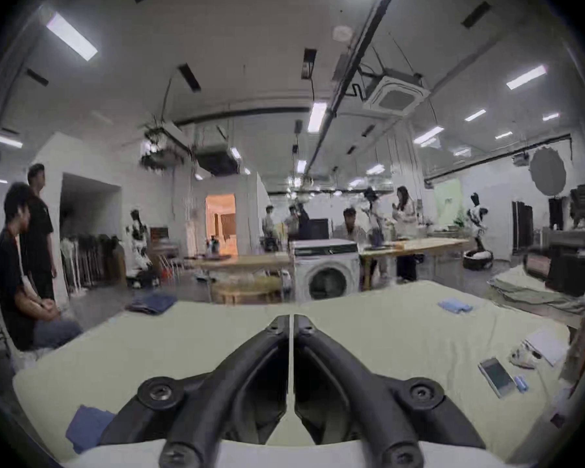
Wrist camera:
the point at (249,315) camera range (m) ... 0.89
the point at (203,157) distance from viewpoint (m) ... 4.81
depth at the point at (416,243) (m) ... 1.97
